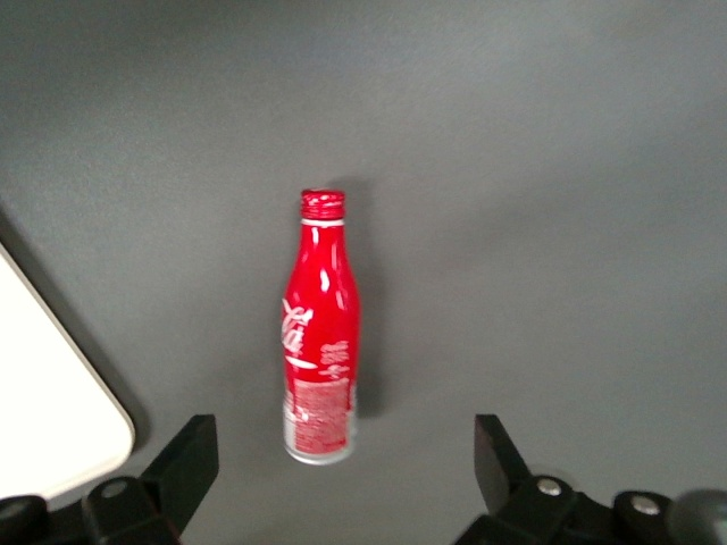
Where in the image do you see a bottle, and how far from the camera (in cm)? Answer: x=319, y=329, 27.0 centimetres
